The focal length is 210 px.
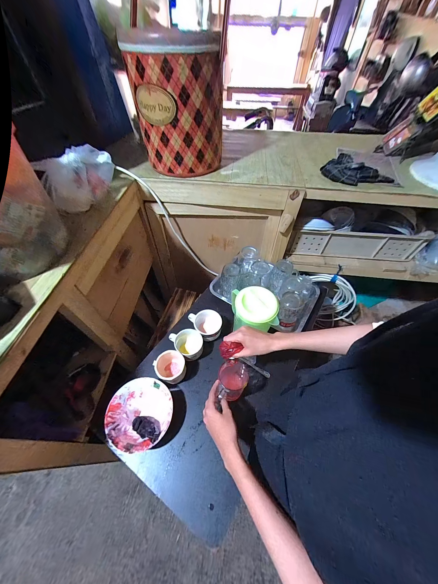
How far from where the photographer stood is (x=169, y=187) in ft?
2.442

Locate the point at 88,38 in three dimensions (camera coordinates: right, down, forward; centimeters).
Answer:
(-48.5, -94.0, 76.5)

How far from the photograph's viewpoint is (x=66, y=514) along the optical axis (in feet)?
3.098

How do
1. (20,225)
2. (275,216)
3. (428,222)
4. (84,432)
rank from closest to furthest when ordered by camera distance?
(20,225) → (84,432) → (275,216) → (428,222)

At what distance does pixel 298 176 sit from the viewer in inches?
28.32

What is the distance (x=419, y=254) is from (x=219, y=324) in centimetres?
102.1

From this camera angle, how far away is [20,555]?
883 millimetres

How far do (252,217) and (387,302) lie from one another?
1284mm

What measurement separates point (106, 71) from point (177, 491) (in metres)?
1.430

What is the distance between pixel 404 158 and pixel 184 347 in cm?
123.8

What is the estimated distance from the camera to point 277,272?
72.7cm

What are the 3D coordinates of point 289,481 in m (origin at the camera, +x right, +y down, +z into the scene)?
(0.114, 0.306, 0.332)

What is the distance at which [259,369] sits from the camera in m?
0.614

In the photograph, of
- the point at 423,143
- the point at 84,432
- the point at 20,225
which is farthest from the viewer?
the point at 423,143

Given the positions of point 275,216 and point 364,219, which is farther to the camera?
point 364,219

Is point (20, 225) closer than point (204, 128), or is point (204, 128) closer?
point (20, 225)

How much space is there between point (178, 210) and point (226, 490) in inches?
34.00

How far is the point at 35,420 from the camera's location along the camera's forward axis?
0.503 m

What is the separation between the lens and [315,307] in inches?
28.44

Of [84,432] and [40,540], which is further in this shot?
[40,540]

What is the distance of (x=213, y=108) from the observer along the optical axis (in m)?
0.637

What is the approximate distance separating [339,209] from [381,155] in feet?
0.832

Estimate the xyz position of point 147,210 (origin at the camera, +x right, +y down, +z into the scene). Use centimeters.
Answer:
(-28.3, -32.5, 81.8)
